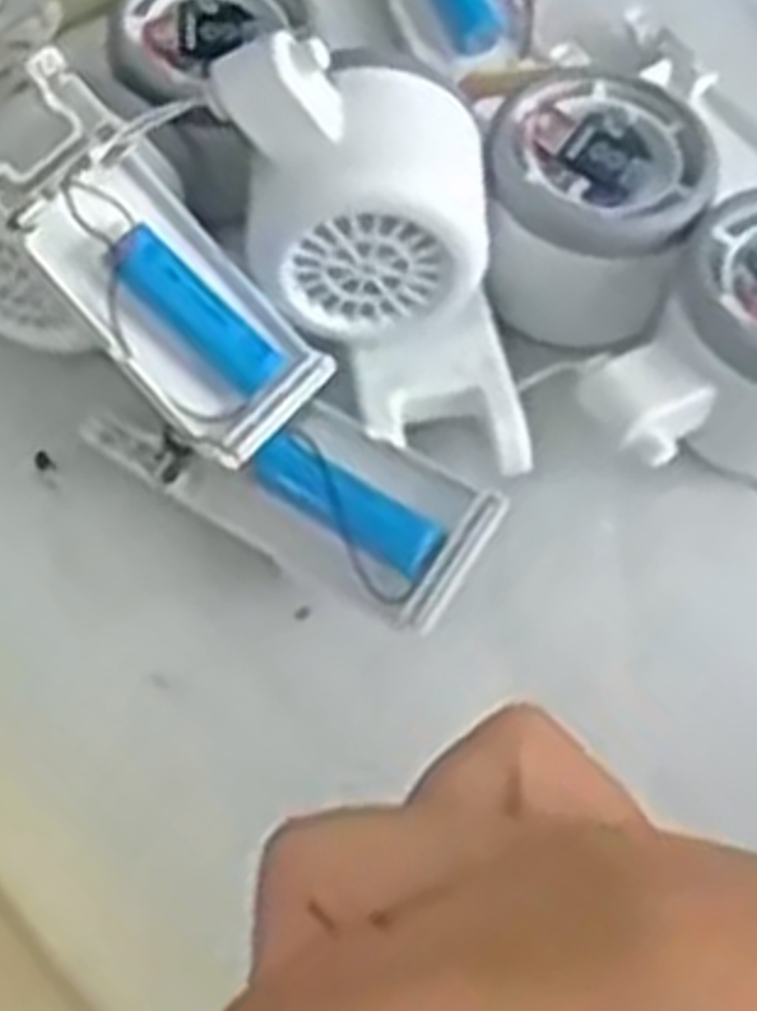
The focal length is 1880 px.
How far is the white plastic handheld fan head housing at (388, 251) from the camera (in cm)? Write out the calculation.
Endpoints: (307, 34), (400, 446)
Real size ≈ 10.4 cm
Apparent size = sqrt((400 - 307)^2 + (446 - 34)^2) = 422 px
Depth = focal length * real size / apparent size = 1880 * 10.4 / 422 = 46.3 cm
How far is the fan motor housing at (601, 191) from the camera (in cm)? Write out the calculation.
Endpoints: (598, 68), (598, 350)
Real size ≈ 7.4 cm
Apparent size = 350 - 68 = 282 px
Depth = focal length * real size / apparent size = 1880 * 7.4 / 282 = 49.3 cm
